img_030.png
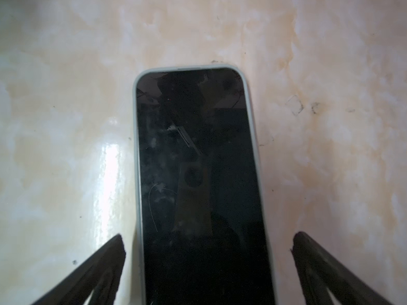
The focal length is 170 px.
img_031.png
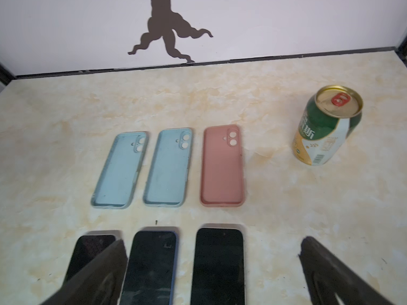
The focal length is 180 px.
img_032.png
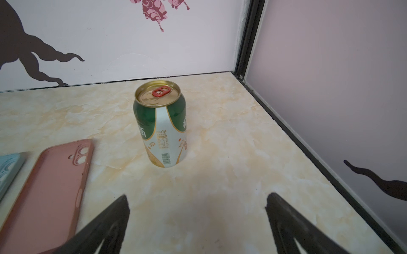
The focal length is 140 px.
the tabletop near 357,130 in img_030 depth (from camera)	0.128 m
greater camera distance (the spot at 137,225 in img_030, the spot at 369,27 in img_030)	The spot at 369,27 in img_030
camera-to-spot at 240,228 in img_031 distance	0.272 m
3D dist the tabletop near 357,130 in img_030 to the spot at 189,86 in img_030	0.130 m
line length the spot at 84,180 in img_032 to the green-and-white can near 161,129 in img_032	0.143 m
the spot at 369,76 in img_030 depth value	0.134 m
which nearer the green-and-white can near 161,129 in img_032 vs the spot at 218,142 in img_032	The green-and-white can near 161,129 in img_032
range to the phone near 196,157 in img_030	0.108 m
